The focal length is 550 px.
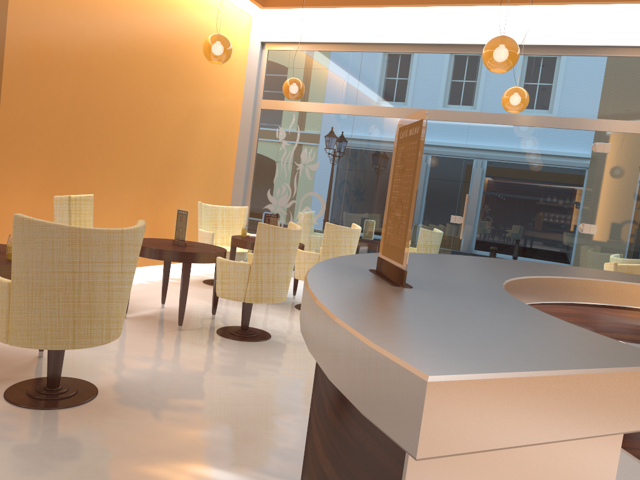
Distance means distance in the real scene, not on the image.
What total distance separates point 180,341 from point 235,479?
2098 millimetres

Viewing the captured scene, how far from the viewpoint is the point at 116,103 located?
6263mm

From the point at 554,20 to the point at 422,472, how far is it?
290 inches

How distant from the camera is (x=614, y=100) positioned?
6.70 metres

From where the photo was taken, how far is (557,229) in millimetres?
6988

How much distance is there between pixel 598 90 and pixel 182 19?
526 centimetres

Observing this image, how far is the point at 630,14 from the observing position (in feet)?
21.5

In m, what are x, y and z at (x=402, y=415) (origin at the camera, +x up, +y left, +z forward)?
(-0.21, -0.10, 0.66)

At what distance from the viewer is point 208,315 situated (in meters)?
5.35

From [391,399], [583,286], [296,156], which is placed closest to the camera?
[391,399]

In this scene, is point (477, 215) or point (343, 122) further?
point (343, 122)

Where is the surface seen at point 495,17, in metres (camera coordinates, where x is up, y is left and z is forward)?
(2.87, -2.26, 7.14)

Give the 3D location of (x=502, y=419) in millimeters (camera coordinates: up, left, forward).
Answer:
(-220, -224, 680)

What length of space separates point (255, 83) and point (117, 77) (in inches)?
107

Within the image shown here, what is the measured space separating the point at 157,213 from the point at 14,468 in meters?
5.12

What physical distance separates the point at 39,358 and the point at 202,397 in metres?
1.18

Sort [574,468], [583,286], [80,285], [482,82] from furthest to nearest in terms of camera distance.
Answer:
[482,82], [80,285], [583,286], [574,468]

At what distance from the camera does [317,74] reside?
821 cm

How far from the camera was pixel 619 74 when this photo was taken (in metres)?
6.68

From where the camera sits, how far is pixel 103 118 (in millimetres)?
6121

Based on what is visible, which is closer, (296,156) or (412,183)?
(412,183)

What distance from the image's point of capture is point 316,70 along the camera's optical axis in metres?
8.22

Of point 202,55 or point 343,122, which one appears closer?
point 202,55
